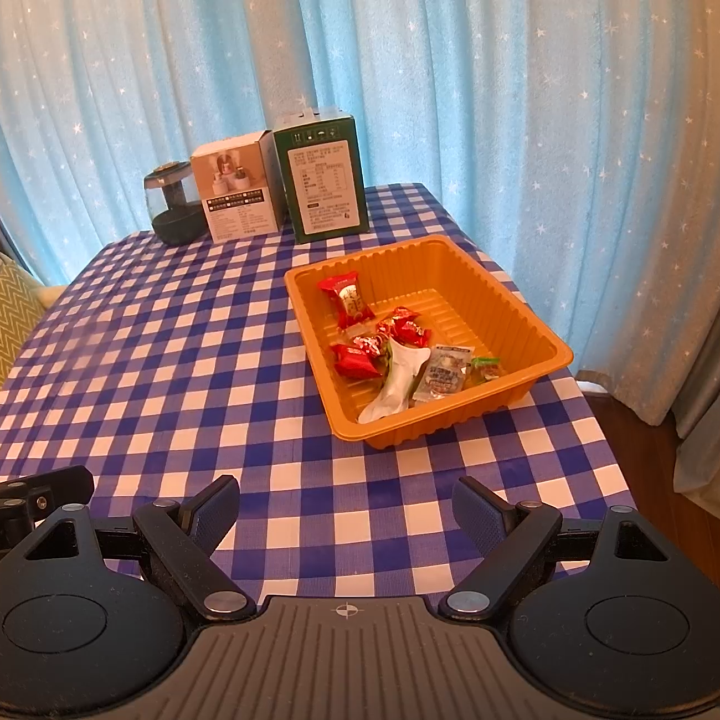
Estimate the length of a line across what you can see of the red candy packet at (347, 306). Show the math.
Real span ≈ 6.2 cm
Endpoints: (336, 276), (354, 324)
Span in pixels = sqrt((354 - 336)^2 + (324 - 276)^2) = 51 px
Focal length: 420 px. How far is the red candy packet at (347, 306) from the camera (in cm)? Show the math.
Distance = focal length * real span / span in pixels = 420 * 6.2 / 51 = 51.1 cm
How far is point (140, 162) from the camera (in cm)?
95.4
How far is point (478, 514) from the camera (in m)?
0.106
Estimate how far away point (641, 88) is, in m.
0.565
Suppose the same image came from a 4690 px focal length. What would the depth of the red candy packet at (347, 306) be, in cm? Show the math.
Distance = focal length * real span / span in pixels = 4690 * 6.2 / 51 = 570.2 cm
